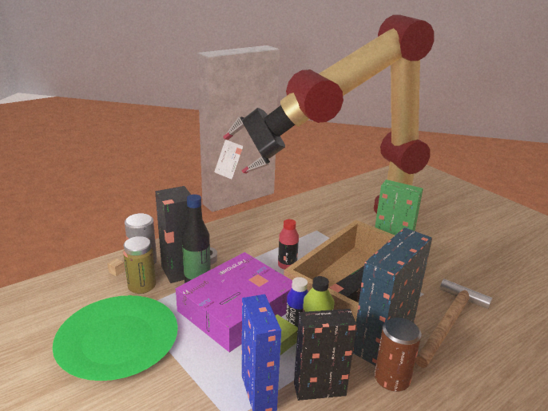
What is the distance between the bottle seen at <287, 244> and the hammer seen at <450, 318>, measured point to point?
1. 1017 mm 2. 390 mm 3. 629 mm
2
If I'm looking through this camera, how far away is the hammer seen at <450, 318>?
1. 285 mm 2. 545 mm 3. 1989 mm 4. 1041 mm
4
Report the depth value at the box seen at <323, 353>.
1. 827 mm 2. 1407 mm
1
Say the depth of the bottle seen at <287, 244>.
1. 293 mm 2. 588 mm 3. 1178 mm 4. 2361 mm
3
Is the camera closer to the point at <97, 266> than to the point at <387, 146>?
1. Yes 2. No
1
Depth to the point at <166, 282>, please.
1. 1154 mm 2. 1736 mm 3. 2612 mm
1
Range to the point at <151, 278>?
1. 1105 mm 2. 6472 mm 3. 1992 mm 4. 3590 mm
1
